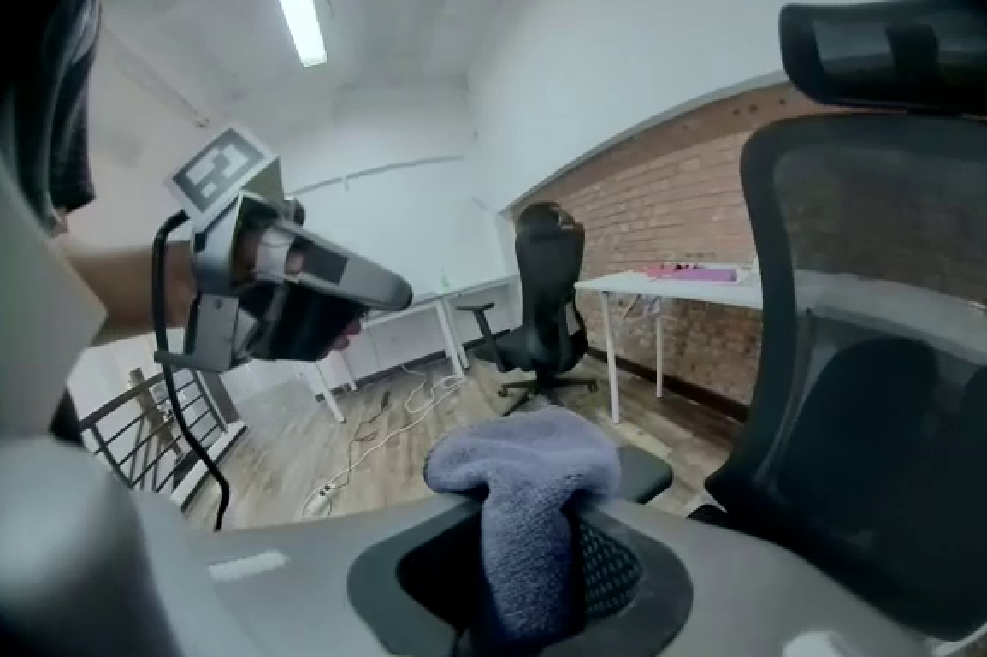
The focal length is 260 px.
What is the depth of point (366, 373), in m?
2.53
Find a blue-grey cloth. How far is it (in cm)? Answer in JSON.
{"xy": [529, 529], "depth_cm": 7.8}
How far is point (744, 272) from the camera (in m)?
0.53
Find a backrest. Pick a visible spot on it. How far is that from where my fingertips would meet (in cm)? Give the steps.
Where the fingertips would meet: pixel (512, 483), depth ≈ 10.7 cm
Backrest: pixel (548, 247), depth ≈ 101.6 cm
Forward = object depth - fingertip depth = 101.6 - 10.7 = 90.9 cm
Right of the fingertips ≈ 9.0 cm
Down from the fingertips ≈ -53.2 cm
Total distance = sqrt(forward^2 + right^2 + down^2) = sqrt(90.9^2 + 9.0^2 + (-53.2)^2) = 105.7 cm
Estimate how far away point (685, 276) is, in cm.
71.9
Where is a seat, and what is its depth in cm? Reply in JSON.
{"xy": [548, 344], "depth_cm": 117.4}
